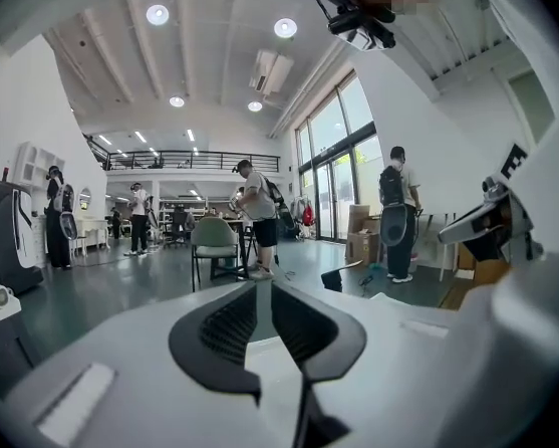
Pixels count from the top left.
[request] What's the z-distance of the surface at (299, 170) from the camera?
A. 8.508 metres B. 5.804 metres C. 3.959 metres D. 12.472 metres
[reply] B
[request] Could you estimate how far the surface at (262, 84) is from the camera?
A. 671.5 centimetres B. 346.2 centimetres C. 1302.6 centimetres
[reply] B
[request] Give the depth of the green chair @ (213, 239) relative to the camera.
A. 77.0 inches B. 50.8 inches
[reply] B
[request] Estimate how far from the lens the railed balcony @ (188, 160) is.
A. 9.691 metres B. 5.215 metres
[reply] B
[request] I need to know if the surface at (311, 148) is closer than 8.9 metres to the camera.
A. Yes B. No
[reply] A
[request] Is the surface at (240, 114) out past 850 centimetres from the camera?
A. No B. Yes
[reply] A
